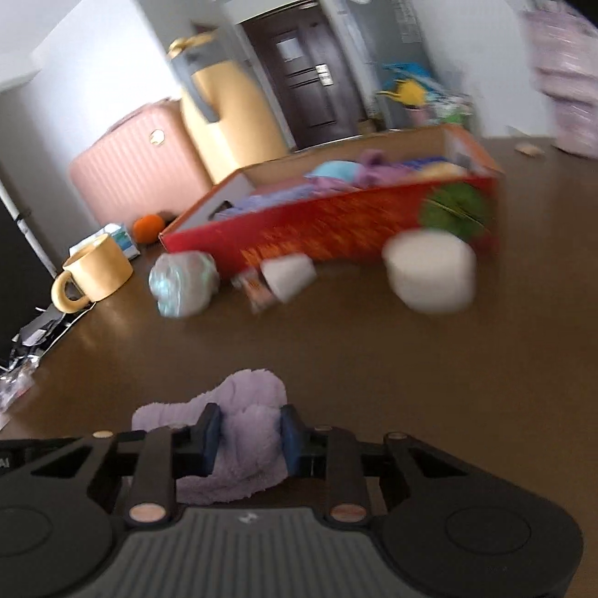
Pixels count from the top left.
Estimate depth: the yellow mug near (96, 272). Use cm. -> 47.9 centimetres.
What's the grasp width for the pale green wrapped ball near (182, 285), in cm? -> 6.9 centimetres.
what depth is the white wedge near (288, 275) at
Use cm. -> 29.1 centimetres.
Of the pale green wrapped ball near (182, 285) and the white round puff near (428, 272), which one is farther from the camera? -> The pale green wrapped ball.
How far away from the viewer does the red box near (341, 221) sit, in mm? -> 263 millimetres.
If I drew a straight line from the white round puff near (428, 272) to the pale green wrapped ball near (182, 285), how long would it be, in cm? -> 20.5 centimetres.
